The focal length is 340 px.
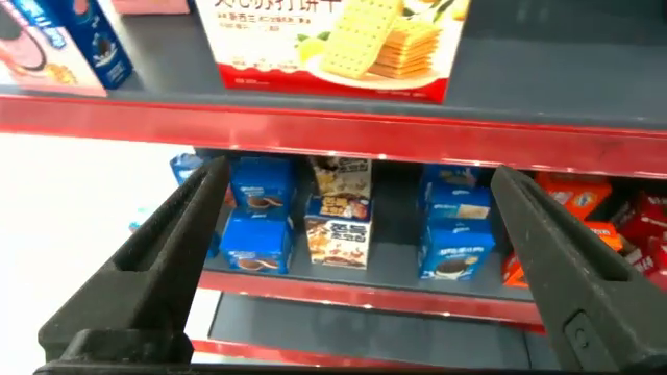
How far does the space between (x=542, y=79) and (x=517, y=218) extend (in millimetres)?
281

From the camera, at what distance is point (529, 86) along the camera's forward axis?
12.60 inches

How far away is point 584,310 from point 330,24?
0.826ft

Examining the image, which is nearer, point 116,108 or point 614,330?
point 614,330

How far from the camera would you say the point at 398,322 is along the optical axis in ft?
2.960

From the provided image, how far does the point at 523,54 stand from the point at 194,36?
35.7cm

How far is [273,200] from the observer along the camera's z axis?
2.124ft

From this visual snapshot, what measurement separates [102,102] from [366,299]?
51.5 cm

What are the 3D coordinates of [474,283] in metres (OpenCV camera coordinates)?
(0.258, 0.167, 0.621)

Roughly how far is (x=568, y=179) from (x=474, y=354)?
52.4 centimetres

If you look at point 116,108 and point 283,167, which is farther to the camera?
point 283,167

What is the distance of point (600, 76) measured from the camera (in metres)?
0.326

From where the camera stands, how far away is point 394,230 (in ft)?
2.273

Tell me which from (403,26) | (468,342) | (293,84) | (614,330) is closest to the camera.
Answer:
(614,330)

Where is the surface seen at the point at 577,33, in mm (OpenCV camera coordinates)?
(267, -173, 370)

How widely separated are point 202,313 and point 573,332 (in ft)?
3.230

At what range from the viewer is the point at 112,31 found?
1.077 feet

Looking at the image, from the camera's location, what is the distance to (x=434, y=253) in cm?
56.0

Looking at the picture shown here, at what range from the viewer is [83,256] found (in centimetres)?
115.2

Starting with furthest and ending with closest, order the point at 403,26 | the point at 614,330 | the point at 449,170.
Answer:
the point at 449,170 > the point at 403,26 > the point at 614,330

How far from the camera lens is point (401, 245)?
67.3 centimetres

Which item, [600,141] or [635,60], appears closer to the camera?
[600,141]

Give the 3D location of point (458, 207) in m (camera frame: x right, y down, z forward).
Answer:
(0.210, 0.026, 0.575)
